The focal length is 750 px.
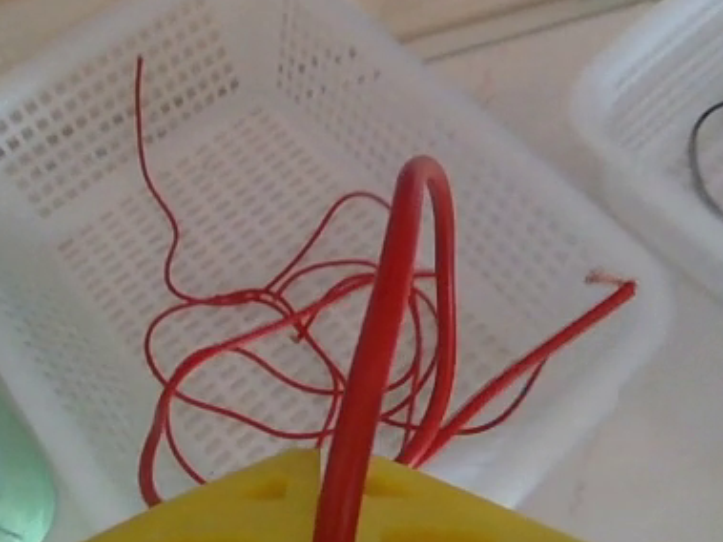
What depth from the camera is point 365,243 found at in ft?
1.553

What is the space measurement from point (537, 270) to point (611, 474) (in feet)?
0.381

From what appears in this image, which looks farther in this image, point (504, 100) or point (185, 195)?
point (504, 100)

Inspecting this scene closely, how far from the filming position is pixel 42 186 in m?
0.465

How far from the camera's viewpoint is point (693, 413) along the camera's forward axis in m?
0.429

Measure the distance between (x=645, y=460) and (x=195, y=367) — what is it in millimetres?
254

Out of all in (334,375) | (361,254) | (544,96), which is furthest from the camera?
(544,96)

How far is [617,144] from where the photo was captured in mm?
390

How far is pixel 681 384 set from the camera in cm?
43.6

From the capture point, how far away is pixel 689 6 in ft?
1.401

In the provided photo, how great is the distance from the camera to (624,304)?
0.354 meters

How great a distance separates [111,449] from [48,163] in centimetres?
20.2

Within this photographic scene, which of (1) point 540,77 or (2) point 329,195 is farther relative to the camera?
(1) point 540,77

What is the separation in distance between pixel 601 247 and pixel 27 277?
0.315m

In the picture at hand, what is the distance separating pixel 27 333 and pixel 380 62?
23.8cm

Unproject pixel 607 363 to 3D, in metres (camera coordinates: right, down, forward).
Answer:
(0.106, 0.040, 0.336)

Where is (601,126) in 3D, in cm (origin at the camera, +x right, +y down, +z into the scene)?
(12.5, -7.6, 39.5)

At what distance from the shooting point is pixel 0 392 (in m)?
0.438

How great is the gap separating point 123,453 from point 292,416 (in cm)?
10.0

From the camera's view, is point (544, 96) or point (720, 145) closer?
point (720, 145)

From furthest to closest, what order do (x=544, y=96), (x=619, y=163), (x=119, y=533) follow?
(x=544, y=96) → (x=619, y=163) → (x=119, y=533)

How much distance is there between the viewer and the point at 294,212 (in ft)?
1.592

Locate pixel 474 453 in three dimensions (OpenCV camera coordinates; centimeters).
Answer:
(5.7, 9.2, 39.5)
